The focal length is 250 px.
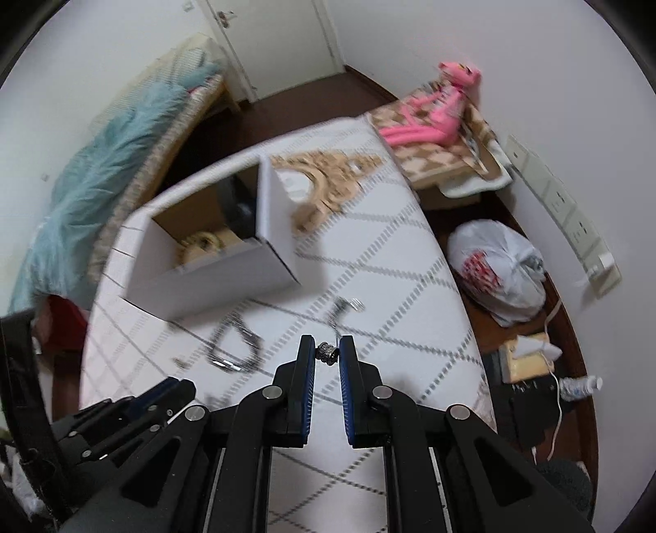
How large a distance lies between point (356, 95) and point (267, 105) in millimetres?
788

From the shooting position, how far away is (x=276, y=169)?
0.340 metres

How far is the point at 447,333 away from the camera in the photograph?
175 mm

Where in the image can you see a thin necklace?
(342,308)

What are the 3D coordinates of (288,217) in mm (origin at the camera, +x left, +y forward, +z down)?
(40, 259, -65)

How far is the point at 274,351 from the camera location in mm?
206

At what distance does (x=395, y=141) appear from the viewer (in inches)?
25.32

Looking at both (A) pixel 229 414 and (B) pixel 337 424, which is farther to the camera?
(B) pixel 337 424

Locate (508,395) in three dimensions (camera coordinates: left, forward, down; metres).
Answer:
(-0.427, 0.432, 0.272)

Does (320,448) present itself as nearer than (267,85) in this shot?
Yes

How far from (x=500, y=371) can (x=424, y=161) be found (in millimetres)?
564

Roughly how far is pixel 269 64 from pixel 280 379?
98.78 inches

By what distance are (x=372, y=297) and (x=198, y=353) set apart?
180 millimetres

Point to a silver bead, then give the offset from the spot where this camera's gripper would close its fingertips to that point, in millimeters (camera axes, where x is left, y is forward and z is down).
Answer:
[327,353], offset (1, -1, 2)

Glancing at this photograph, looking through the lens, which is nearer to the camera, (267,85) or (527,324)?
(527,324)

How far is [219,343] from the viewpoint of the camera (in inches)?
8.84

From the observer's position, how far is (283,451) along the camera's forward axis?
0.162 meters

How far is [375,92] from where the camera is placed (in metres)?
1.373

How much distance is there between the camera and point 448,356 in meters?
0.167
